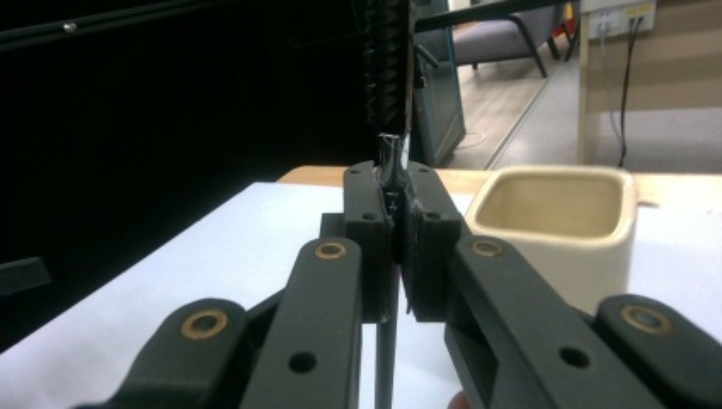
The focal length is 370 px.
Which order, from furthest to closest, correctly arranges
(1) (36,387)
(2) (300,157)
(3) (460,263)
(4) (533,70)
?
(4) (533,70) → (2) (300,157) → (1) (36,387) → (3) (460,263)

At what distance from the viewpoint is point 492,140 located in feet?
7.194

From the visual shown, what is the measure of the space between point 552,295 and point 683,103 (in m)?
1.571

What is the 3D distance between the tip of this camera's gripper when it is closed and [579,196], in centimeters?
17.7

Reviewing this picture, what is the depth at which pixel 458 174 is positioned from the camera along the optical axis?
531mm

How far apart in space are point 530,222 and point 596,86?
4.428 ft

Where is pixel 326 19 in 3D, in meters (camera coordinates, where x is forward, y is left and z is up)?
(1.299, 0.118, 0.656)

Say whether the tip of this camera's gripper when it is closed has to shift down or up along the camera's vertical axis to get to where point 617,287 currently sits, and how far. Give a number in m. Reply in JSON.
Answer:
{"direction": "down", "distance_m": 0.032}

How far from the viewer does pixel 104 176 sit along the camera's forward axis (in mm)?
1022

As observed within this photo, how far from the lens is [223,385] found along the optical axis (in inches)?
2.06

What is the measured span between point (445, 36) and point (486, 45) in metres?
1.339

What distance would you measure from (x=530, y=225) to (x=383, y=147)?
0.647 feet

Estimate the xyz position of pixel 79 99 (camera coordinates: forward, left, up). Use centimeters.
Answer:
(96.2, 73.6, 27.8)

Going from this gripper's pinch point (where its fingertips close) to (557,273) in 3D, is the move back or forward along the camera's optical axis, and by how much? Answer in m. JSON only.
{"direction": "forward", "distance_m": 0.073}

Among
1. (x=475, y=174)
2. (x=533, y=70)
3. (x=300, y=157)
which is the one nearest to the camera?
(x=475, y=174)

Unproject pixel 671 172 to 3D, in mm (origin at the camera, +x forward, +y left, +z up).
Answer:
(1493, -1272, 133)

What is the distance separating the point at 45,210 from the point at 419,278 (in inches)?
45.36

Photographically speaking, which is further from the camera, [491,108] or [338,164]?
[491,108]

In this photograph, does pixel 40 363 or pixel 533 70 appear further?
pixel 533 70

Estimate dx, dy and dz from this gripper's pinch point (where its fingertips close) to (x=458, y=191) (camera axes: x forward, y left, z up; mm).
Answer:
(367, -120, 26)

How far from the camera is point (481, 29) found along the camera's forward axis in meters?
2.995

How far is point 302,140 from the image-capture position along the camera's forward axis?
151.0cm

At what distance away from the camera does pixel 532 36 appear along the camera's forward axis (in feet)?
9.596

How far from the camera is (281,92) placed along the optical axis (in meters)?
1.423

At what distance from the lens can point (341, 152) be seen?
157.3cm

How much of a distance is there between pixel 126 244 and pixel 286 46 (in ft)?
2.799

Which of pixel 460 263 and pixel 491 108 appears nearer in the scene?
pixel 460 263
